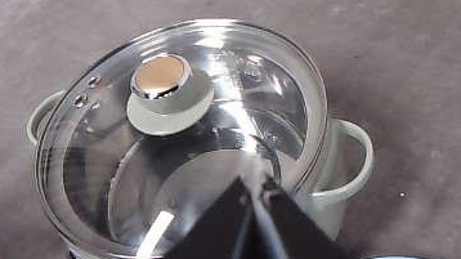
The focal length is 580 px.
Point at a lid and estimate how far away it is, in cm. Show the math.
Position in the image: (197, 105)
Edges: (43, 196), (314, 68)
Apparent span = √((314 − 43)² + (196 − 68)²) = 300 px
Real span ≈ 23.7 cm
Depth = focal length × real span ÷ apparent span = 580 × 23.7 ÷ 300 = 45.8 cm
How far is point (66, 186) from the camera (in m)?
0.474
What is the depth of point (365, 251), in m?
0.504
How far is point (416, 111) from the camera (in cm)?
59.5
